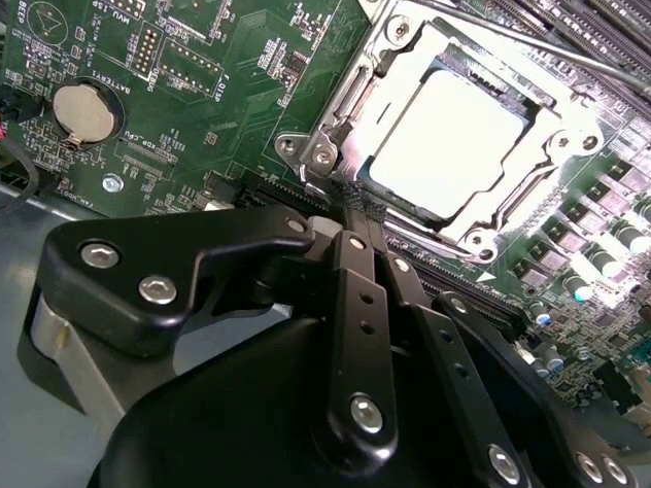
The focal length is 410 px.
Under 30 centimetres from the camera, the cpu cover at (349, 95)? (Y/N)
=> Y
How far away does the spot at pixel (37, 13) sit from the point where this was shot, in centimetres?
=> 12.6 centimetres
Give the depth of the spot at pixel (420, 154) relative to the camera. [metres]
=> 0.142 metres
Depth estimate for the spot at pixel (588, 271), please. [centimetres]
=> 17.6 centimetres
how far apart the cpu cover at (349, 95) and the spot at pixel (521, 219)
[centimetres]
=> 8.6 centimetres
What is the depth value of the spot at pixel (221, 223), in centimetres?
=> 9.7 centimetres
